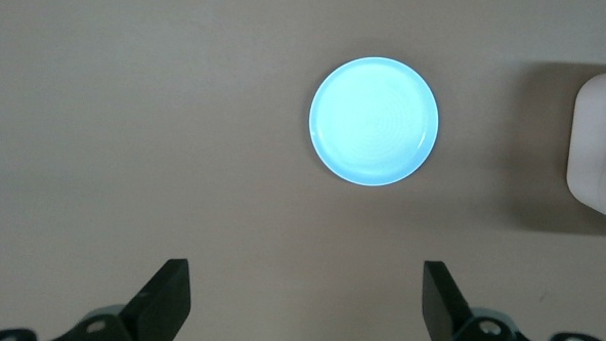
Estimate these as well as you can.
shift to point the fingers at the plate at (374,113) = 7.3 centimeters right; 5.5 centimeters up
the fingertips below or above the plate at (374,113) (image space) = below
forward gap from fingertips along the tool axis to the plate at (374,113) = 42.6 centimeters
